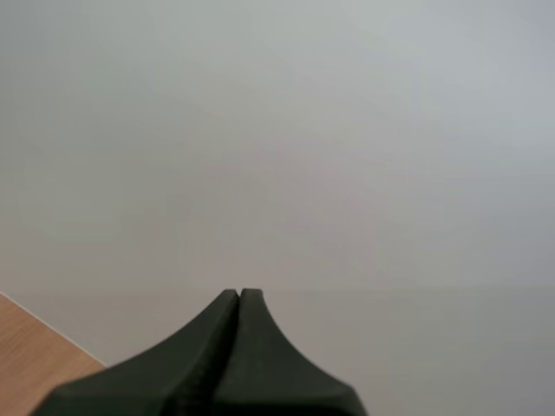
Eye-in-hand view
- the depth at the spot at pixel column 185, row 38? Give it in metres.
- about 0.349m
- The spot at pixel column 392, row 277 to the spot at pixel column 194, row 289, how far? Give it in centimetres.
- about 24.9cm
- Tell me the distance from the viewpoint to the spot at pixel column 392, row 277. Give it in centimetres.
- about 37.5cm
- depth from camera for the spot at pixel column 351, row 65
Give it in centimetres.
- about 32.1cm
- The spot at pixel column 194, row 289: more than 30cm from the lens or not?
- yes
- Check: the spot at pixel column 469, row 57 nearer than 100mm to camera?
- no
